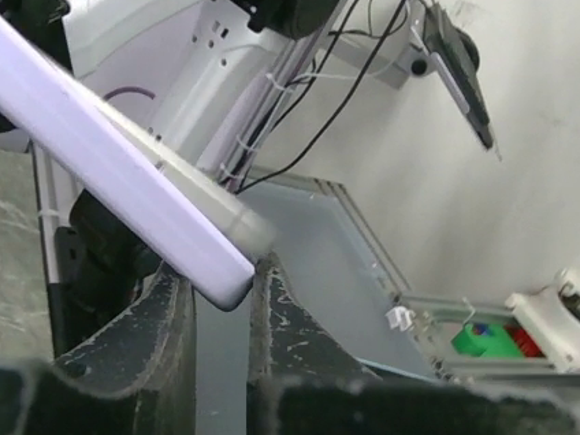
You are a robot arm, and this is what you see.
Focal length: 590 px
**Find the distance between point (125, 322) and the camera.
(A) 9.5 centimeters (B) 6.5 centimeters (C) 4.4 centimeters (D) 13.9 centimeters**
(A)

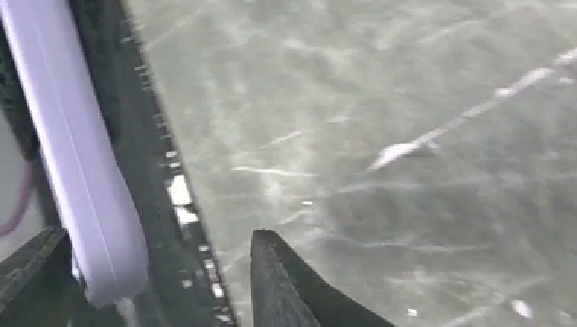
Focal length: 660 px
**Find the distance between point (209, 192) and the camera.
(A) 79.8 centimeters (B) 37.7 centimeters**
(B)

